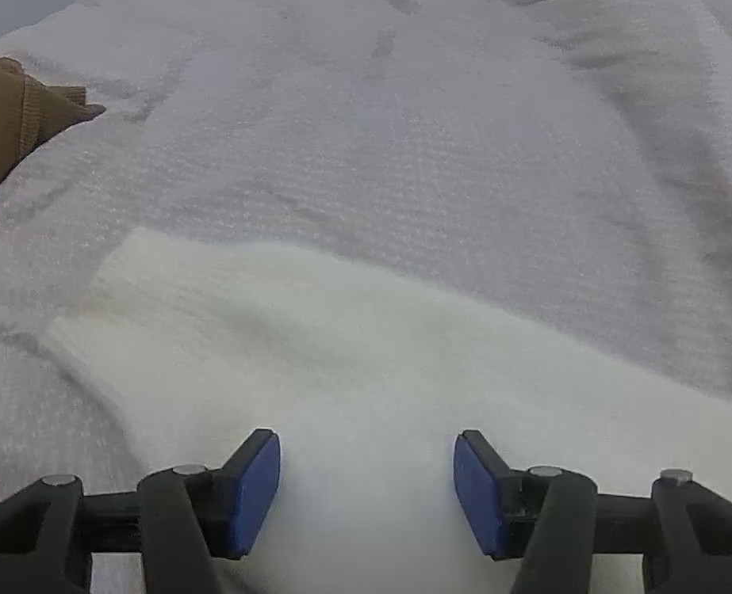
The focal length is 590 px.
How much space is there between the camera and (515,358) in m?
0.19

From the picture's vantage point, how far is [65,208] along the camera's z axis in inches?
9.57

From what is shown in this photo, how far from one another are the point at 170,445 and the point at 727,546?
0.15m

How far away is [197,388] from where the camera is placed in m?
0.18

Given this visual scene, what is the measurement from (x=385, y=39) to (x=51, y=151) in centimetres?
20.6

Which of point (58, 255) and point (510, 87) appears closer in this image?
point (58, 255)

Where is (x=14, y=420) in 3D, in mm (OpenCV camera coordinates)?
(-118, 40, 171)

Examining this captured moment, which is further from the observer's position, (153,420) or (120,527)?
(153,420)

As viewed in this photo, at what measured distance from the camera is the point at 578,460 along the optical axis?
15.8 cm

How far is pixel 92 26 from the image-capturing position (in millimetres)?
360

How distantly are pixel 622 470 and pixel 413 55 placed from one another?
0.26 metres

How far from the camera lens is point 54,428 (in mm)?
170

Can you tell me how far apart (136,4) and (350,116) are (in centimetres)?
22.8

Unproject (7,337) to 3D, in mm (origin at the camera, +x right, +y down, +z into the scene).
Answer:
(-136, 15, 195)

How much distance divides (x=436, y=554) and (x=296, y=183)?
0.559 feet

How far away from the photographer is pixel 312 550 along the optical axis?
5.68 inches

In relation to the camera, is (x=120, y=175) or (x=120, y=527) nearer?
(x=120, y=527)

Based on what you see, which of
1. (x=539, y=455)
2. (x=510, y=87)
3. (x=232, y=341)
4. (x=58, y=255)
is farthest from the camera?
(x=510, y=87)

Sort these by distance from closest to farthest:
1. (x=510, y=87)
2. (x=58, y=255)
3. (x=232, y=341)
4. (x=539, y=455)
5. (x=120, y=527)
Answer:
1. (x=120, y=527)
2. (x=539, y=455)
3. (x=232, y=341)
4. (x=58, y=255)
5. (x=510, y=87)

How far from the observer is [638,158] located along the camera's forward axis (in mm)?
256

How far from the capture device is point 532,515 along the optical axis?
0.334ft

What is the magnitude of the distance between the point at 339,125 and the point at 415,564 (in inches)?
8.35

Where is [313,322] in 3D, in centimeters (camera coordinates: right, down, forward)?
(-1.7, 0.8, 19.4)
